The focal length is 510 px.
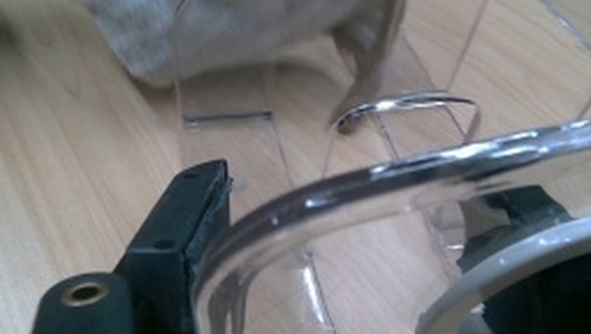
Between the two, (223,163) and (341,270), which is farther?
(341,270)

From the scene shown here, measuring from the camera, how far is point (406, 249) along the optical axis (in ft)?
0.73

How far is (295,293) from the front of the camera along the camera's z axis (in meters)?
0.20

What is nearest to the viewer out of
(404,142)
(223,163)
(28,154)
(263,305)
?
(223,163)

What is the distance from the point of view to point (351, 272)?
212 millimetres

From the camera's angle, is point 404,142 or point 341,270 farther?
point 404,142

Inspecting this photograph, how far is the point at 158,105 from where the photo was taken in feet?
0.86

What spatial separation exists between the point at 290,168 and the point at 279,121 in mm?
32

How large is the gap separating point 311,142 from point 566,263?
19.3 centimetres

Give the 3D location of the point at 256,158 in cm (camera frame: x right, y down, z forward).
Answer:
(-1.9, -0.4, 24.9)

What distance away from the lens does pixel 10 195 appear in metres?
0.22

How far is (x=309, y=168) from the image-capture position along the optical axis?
0.25 meters

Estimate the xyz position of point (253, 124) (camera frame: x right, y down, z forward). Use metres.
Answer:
(-0.022, -0.023, 0.265)

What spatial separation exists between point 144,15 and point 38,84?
82 mm

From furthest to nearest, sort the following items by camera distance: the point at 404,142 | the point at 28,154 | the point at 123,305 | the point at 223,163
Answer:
the point at 404,142, the point at 28,154, the point at 223,163, the point at 123,305

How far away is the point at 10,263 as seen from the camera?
197mm

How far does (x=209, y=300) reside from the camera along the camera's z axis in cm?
7.5

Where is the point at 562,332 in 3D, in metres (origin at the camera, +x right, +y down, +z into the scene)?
(0.040, 0.025, 0.074)

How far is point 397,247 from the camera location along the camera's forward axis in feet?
0.73

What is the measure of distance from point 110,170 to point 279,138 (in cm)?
8.3

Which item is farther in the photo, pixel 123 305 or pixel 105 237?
pixel 105 237

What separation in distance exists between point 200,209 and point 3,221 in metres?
0.17

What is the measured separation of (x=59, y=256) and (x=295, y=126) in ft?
0.42
